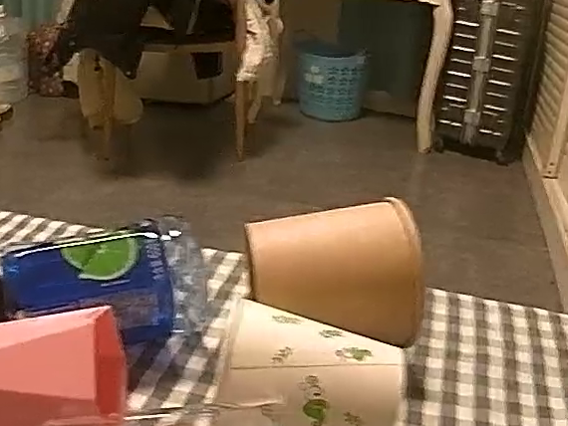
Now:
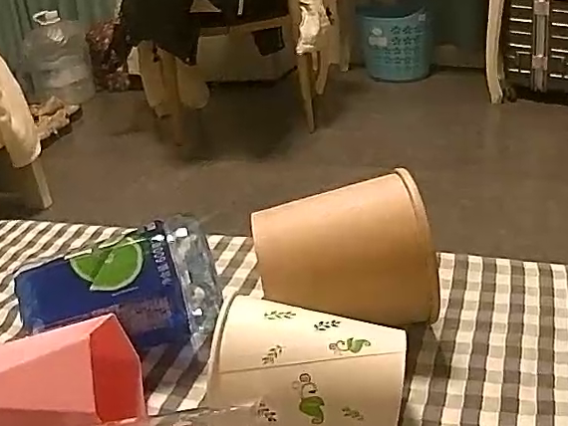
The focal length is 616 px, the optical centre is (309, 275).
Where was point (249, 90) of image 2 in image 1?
[181, 111]
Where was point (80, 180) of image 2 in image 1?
[5, 180]
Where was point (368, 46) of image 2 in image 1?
[303, 82]
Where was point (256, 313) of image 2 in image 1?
[265, 314]
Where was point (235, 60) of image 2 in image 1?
[172, 80]
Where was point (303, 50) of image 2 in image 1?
[243, 78]
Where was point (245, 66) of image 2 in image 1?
[180, 87]
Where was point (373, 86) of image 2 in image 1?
[303, 122]
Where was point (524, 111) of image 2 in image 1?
[449, 163]
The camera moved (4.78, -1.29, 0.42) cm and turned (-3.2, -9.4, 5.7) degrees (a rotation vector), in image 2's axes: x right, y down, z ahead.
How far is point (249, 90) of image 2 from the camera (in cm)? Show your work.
Match in image 1: (181, 111)
Lens distortion: too large to triangulate
Depth ≈ 243.4 cm
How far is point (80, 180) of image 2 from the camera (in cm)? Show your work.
Match in image 1: (5, 180)
Lens distortion: too large to triangulate
Depth ≈ 185.6 cm
